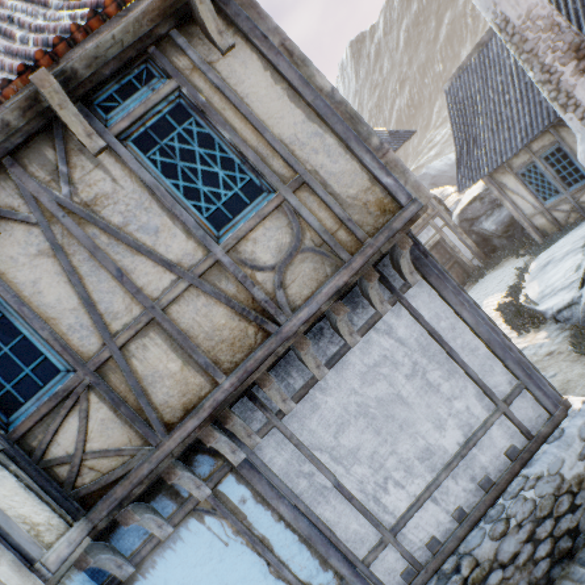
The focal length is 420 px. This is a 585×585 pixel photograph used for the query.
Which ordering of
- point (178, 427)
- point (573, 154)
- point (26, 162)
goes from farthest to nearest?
point (573, 154) → point (26, 162) → point (178, 427)

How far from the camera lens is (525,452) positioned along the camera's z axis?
4685 mm

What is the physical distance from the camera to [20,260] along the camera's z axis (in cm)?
374

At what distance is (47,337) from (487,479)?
4.75 metres

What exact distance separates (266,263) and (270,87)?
1.76m

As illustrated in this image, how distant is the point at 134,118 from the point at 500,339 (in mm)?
4551

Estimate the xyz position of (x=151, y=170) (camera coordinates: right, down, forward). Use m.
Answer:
(-1.31, -1.11, 4.08)

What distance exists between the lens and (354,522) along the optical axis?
14.1 ft

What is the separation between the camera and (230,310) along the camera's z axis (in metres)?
3.94

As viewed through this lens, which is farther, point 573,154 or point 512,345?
point 573,154

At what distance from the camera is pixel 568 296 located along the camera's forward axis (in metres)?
8.55

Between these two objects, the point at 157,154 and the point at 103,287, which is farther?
the point at 157,154

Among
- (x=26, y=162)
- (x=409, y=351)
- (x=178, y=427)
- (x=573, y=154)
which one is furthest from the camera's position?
(x=573, y=154)

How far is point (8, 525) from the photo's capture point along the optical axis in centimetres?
260

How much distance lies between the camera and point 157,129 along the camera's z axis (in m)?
4.16

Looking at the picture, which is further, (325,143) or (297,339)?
(325,143)

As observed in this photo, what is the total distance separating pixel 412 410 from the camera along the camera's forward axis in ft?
15.2

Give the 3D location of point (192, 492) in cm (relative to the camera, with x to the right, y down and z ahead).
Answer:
(-101, 203, 404)

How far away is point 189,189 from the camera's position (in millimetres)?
4101

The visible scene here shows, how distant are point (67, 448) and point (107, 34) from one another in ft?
11.6

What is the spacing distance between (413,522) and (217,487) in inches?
86.6

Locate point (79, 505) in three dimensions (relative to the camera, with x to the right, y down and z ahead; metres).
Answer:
(-1.83, 1.83, 3.41)

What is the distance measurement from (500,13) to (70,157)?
9.90 meters
